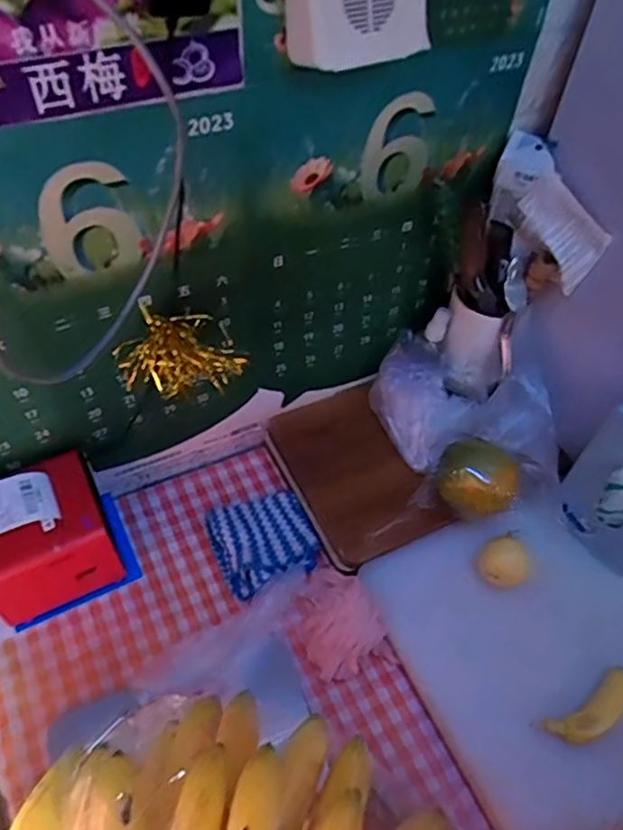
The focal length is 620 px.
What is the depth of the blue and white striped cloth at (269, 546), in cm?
70.1
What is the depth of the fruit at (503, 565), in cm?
66.0
